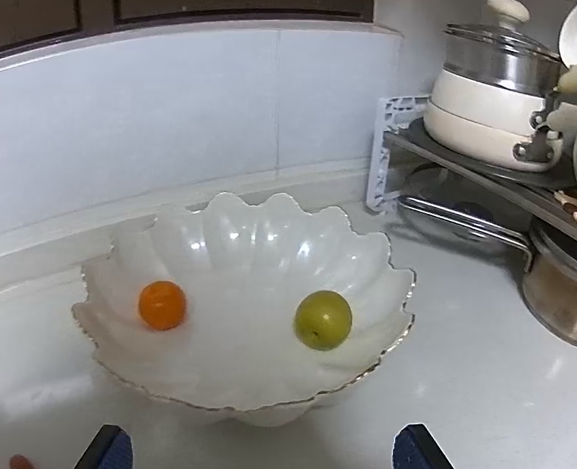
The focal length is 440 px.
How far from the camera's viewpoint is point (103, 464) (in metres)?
0.08

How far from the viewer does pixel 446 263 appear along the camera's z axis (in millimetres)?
504

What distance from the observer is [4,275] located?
42.8 centimetres

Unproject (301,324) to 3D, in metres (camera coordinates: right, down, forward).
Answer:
(0.011, 0.075, 0.364)

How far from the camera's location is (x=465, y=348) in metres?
0.38

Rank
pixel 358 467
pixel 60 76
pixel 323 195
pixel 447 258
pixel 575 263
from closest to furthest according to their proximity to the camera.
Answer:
pixel 358 467 < pixel 575 263 < pixel 60 76 < pixel 447 258 < pixel 323 195

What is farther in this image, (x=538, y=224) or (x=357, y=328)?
(x=538, y=224)

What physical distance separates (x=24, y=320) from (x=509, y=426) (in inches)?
18.62

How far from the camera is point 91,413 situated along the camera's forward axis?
300 mm

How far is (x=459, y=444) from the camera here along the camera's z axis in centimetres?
28.9

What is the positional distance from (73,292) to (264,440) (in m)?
0.27

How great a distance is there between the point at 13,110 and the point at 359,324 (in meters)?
0.40

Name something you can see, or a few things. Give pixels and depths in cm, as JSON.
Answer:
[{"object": "orange fruit", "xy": [162, 305], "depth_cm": 36.3}, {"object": "corner rack", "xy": [524, 192], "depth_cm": 39.5}, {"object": "white scalloped bowl", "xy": [369, 249], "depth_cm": 41.6}, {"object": "green fruit", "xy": [321, 319], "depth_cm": 35.4}]

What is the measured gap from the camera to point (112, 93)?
1.383ft

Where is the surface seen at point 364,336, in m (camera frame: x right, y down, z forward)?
(0.065, 0.085, 0.358)

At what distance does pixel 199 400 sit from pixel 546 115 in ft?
1.43

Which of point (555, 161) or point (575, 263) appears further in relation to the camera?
point (555, 161)

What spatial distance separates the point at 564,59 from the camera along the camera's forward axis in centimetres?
37.2
